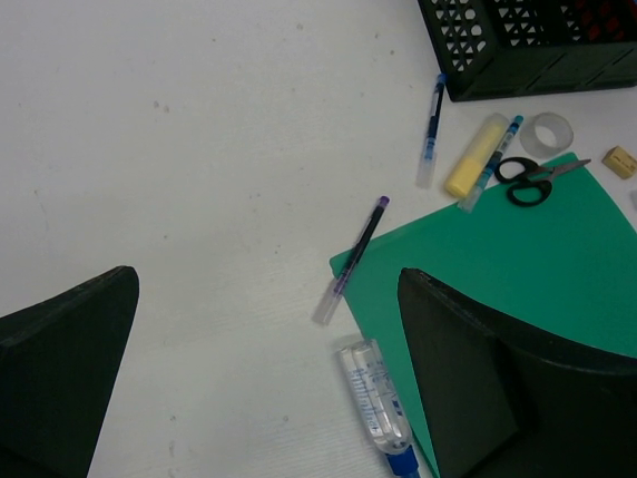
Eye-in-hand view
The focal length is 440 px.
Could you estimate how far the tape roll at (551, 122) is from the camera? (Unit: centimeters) Somewhere near 47.9 cm.
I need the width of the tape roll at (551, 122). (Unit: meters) The tape roll at (551, 122): about 0.058 m.
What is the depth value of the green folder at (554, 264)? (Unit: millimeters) 433 mm from the camera.
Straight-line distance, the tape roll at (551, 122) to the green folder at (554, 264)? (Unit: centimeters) It's about 16.3 cm.
